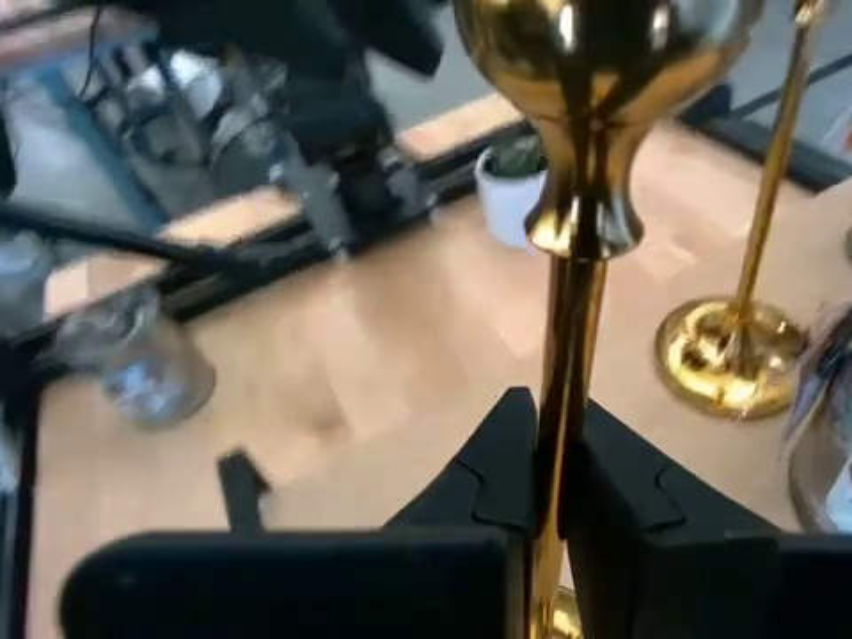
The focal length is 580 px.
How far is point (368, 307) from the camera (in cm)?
53.4
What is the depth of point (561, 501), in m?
0.09
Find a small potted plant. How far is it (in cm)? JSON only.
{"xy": [506, 178], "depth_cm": 53.5}
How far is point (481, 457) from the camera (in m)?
0.08
